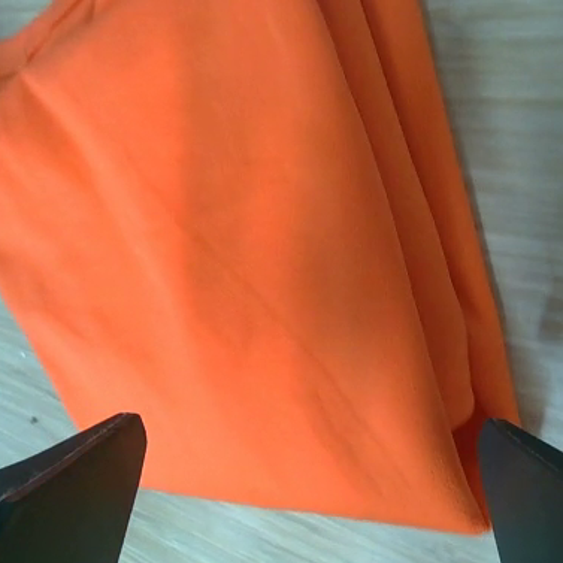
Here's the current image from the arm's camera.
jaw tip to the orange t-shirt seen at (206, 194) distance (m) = 0.07
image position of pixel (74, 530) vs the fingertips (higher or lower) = lower
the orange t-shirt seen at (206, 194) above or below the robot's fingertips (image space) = above
